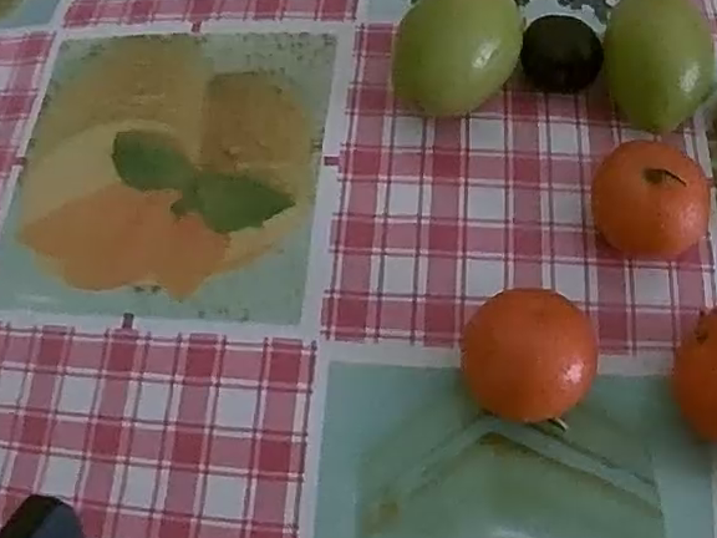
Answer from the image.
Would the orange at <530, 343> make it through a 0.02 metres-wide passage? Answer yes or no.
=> no
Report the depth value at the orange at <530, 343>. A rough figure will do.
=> approximately 0.20 metres
